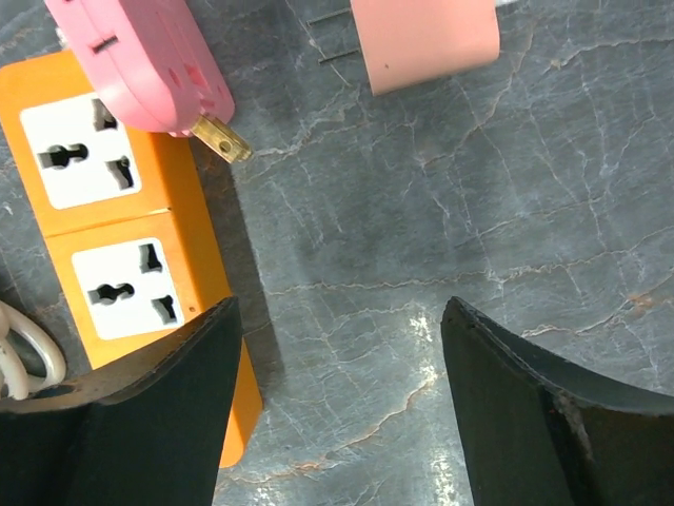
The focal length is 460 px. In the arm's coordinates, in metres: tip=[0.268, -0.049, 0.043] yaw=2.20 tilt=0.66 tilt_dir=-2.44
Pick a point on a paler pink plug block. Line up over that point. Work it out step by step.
Paler pink plug block: pixel (423, 37)
Where the gripper would land: (348, 273)
Error right in the picture ≈ 0.024 m
Error up in the picture ≈ 0.083 m
Picture right, in the arm's axes = (cos(yaw), sin(yaw)) = (cos(2.20), sin(2.20)) = (-0.589, 0.808)
Picture up, in the arm's axes = (-sin(yaw), cos(yaw)) = (-0.808, -0.589)
Move = error right · picture right + error up · picture up = 0.024 · (-0.589, 0.808) + 0.083 · (-0.808, -0.589) = (-0.081, -0.029) m
Target = tip + move = (0.268, -0.049) + (-0.081, -0.029) = (0.187, -0.078) m
Distance to move = √((-0.081)² + (-0.029)²) = 0.086 m
Lined up before the move (within 0.02 m)? 0.086 ≥ 0.02, so no
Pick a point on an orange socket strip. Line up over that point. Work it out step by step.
Orange socket strip: pixel (129, 253)
Where the gripper would land: (348, 273)
Error right in the picture ≈ -0.075 m
Error up in the picture ≈ 0.015 m
Picture right, in the arm's axes = (cos(yaw), sin(yaw)) = (cos(2.20), sin(2.20)) = (-0.589, 0.808)
Picture up, in the arm's axes = (-sin(yaw), cos(yaw)) = (-0.808, -0.589)
Move = error right · picture right + error up · picture up = -0.075 · (-0.589, 0.808) + 0.015 · (-0.808, -0.589) = (0.032, -0.069) m
Target = tip + move = (0.268, -0.049) + (0.032, -0.069) = (0.300, -0.118) m
Distance to move = √(0.032² + (-0.069)²) = 0.076 m
Lined up before the move (within 0.02 m)? 0.076 ≥ 0.02, so no
